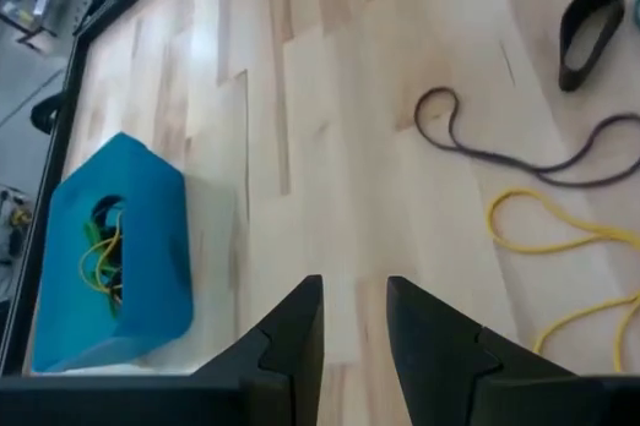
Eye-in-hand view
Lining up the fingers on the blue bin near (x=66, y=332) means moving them 23.2 cm to the left and 15.1 cm down.
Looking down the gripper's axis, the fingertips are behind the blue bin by 19.4 cm.
